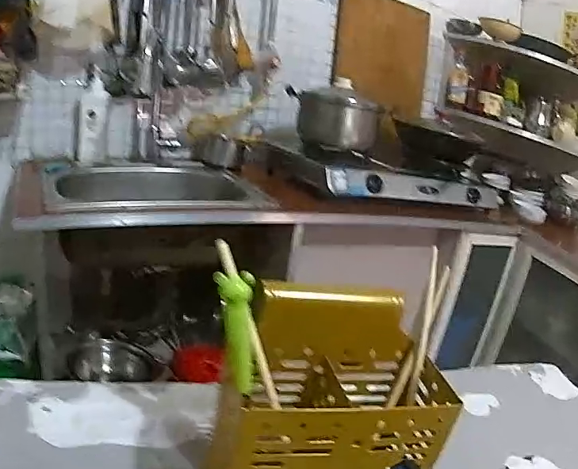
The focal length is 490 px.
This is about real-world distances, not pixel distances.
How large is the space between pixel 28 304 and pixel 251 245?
0.579 m

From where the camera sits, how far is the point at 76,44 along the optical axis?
115.5cm

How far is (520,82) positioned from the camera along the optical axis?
1912 millimetres

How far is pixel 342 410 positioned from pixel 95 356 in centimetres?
110.1

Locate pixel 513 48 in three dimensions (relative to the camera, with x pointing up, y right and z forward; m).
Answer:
(0.755, 0.906, 1.693)

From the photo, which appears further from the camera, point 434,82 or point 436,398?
point 434,82

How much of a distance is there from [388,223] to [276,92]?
0.625 meters

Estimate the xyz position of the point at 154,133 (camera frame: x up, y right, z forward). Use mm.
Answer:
(310, -386, 1403)

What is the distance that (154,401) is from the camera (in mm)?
409

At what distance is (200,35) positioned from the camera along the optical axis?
1385 millimetres

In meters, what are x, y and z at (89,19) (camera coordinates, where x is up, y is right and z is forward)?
(0.592, -0.480, 1.133)

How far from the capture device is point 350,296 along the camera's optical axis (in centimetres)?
33.5

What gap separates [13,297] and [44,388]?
844 mm

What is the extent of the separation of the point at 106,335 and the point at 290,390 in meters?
1.081

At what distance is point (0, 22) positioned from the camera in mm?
1074

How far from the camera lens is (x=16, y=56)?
1106 millimetres

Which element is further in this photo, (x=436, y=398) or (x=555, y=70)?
(x=555, y=70)

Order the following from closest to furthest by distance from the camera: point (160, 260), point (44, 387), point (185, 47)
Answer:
point (44, 387)
point (160, 260)
point (185, 47)

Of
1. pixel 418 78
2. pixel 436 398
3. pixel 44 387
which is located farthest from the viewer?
pixel 418 78

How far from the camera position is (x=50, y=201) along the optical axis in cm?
92.7

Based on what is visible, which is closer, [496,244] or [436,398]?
[436,398]

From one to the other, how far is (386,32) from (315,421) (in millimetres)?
1731

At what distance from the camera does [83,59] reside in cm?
128.0
